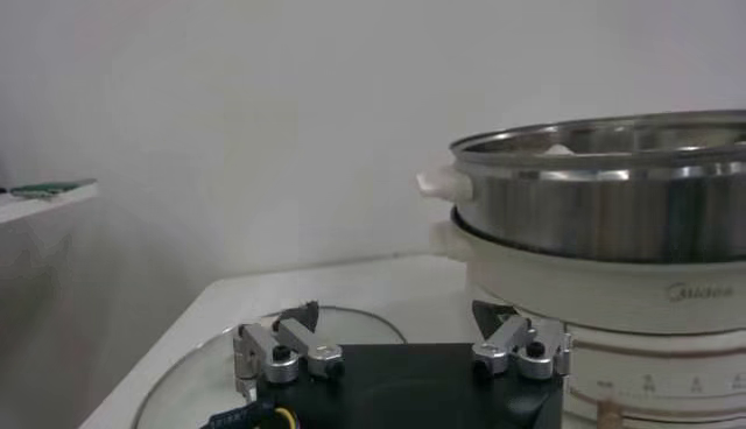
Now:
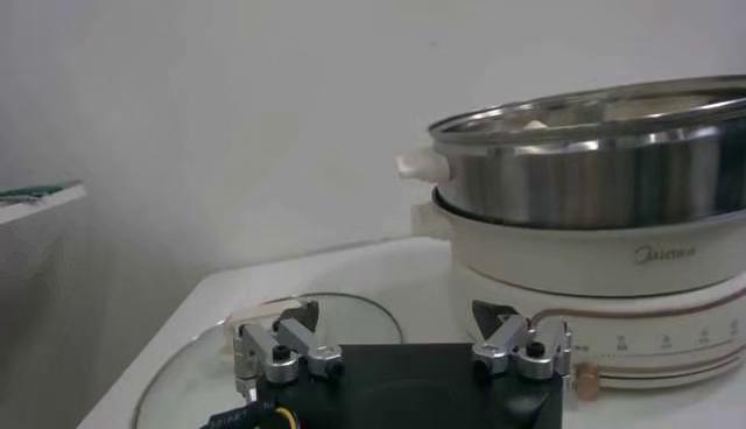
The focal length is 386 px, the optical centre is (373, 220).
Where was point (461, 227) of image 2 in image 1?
[479, 250]
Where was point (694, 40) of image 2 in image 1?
[720, 71]
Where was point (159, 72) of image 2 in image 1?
[180, 76]
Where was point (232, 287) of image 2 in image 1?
[239, 294]
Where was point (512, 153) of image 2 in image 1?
[537, 177]
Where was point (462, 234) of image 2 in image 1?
[480, 257]
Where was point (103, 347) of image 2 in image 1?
[104, 348]
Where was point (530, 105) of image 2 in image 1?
[556, 128]
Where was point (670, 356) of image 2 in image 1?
[701, 400]
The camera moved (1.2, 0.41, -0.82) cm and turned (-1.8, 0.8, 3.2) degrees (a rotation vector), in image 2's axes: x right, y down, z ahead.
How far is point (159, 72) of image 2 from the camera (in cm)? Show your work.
In image 1: (180, 76)
Lens distortion: small
Corrected for the turn = (180, 76) rotated by (1.8, -0.8, -3.2) degrees = (163, 72)
Disparity in x = 163 - 159 = 4 px, too small to triangulate
Depth by eye ≈ 62.2 cm
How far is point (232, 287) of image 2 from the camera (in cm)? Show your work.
In image 1: (239, 294)
Lens distortion: small
Corrected for the turn = (239, 294) rotated by (1.8, -0.8, -3.2) degrees = (238, 289)
Disparity in x = 238 - 232 = 6 px, too small to triangulate
Depth by eye ≈ 65.8 cm
